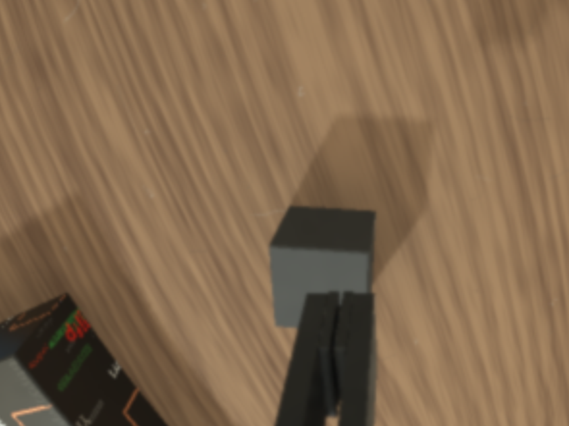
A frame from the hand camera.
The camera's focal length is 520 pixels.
> Tell me the distance between the camera and the point at (404, 241). Reply in plain English.
The depth is 14.7 centimetres.
> Which of these two is further from the camera: the block seen at (319, 257), the point at (128, 224)? Reply in plain English.
The point at (128, 224).
> Tell me the distance between the point at (149, 197) and the block seen at (319, 257). Reply in plain English.
They're about 6.3 centimetres apart.
> I'd like the distance from the camera to the point at (149, 197). Reply in plain English.
Roughly 16.0 centimetres from the viewpoint.
> So is the point at (326, 160) further from the camera than 6 centimetres, would you say? Reply YES or NO.
YES
> Camera distance of the point at (298, 58)? Reply in plain English.
It's roughly 13.3 centimetres from the lens.
> camera to the point at (249, 349) distance pls
Reply in plain English.
I'd estimate 17.7 centimetres.
> Estimate the distance from the camera to the point at (159, 372). Reply in plain English.
Roughly 19.2 centimetres from the viewpoint.
